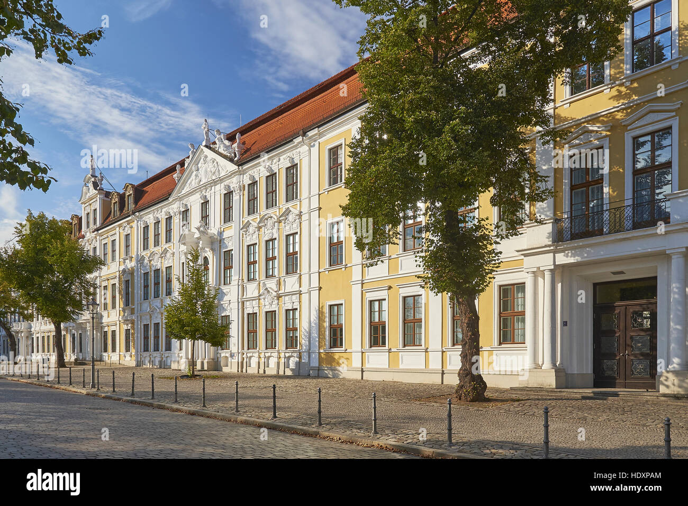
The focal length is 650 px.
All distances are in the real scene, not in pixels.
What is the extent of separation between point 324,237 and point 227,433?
19.0 m

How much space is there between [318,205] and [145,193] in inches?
1026

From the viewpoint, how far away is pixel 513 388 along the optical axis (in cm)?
2083

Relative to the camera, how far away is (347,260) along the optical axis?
30.1 m

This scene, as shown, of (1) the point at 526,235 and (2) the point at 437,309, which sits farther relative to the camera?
(2) the point at 437,309

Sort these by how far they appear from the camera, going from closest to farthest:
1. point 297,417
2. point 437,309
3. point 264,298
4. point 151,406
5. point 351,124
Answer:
point 297,417 → point 151,406 → point 437,309 → point 351,124 → point 264,298

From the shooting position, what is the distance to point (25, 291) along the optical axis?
162ft

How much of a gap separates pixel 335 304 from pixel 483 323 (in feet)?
30.7

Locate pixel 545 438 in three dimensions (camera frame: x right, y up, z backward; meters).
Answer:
(3.06, -2.82, -9.92)

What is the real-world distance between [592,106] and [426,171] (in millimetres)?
7040

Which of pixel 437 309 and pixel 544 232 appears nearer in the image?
pixel 544 232

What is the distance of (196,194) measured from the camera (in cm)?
4359

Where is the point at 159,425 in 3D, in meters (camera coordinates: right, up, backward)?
(-4.15, -3.88, -14.69)

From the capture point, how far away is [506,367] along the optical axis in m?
21.9

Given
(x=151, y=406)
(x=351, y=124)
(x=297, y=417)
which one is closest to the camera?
(x=297, y=417)

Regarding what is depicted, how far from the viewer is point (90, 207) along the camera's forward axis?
62719 millimetres

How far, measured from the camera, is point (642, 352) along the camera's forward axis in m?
19.2

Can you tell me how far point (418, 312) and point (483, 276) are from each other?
9.31 metres

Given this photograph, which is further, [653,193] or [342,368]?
[342,368]

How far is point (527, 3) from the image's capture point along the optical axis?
1625 centimetres

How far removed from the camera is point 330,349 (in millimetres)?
30953

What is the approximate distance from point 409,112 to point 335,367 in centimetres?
1646

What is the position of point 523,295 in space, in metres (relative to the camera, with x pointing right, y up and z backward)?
(6.03, -1.42, -21.97)
